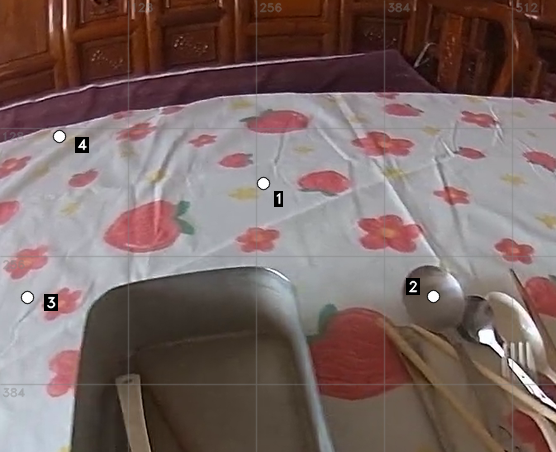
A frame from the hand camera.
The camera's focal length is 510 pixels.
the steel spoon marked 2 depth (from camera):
0.333 m
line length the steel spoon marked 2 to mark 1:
0.223 m
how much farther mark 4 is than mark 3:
0.270 m
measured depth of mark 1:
0.499 m
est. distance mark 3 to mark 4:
0.338 m
